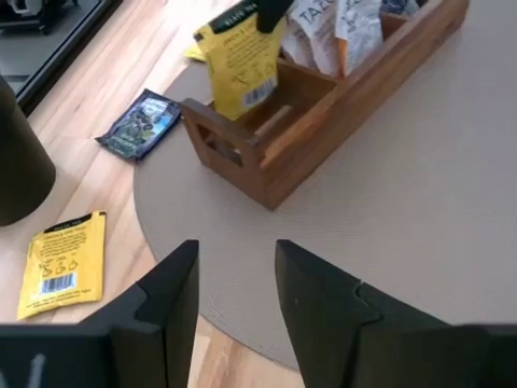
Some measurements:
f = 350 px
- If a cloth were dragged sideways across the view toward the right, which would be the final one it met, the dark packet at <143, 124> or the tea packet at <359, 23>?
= the tea packet
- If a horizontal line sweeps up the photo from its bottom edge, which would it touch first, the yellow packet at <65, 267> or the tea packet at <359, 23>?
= the yellow packet
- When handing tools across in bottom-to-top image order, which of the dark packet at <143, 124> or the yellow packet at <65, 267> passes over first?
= the yellow packet
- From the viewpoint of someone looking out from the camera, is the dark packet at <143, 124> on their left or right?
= left
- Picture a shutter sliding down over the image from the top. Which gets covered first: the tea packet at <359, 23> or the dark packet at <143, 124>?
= the tea packet
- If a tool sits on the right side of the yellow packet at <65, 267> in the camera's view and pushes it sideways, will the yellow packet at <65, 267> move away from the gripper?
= yes
